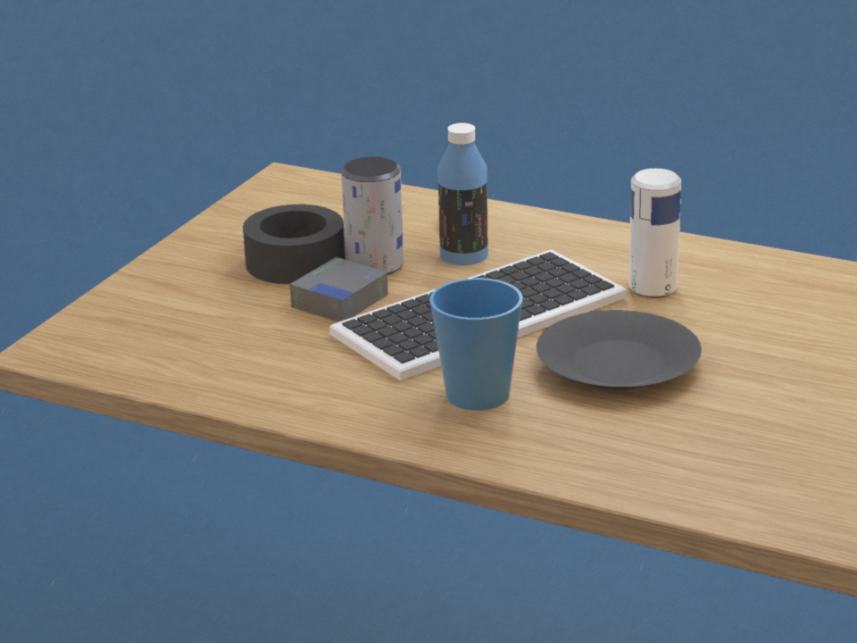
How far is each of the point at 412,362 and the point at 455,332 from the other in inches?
4.79

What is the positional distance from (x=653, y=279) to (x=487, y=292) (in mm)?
256

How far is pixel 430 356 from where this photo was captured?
201.5 cm

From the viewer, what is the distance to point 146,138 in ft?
13.94

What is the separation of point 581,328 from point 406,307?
19.2cm

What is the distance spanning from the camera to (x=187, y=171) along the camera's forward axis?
4.08 m

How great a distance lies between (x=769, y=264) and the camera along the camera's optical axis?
2.22 metres

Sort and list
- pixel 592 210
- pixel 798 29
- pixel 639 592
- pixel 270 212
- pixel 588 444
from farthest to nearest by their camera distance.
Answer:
1. pixel 798 29
2. pixel 592 210
3. pixel 639 592
4. pixel 270 212
5. pixel 588 444

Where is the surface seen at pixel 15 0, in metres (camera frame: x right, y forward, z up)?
(-1.078, 5.151, 0.838)

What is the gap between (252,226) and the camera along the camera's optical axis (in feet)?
7.33

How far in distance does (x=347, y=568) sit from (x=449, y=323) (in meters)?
0.95

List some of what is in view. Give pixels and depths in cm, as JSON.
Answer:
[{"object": "box", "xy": [338, 289], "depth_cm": 212.5}]

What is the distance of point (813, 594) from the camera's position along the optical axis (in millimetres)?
2683

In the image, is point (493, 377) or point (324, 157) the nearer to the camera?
point (493, 377)

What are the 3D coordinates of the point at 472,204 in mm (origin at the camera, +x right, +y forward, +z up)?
(49, 2206, 131)

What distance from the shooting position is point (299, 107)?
4.39 m

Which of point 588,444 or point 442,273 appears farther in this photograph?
point 442,273

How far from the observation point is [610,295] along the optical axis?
6.999ft
